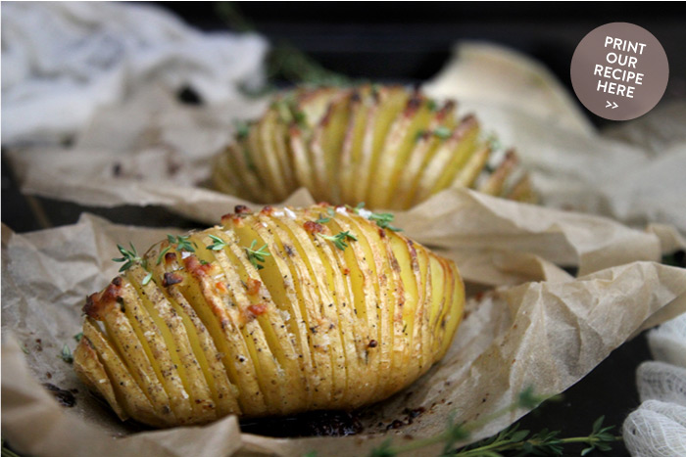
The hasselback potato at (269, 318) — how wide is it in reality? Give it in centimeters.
5.3 centimeters.
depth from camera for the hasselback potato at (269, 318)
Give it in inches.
10.2 inches.
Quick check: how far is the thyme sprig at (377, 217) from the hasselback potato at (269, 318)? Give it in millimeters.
48 millimeters.
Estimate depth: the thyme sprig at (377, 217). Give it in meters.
0.287 meters.
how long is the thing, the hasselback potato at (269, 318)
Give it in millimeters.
102 millimeters.
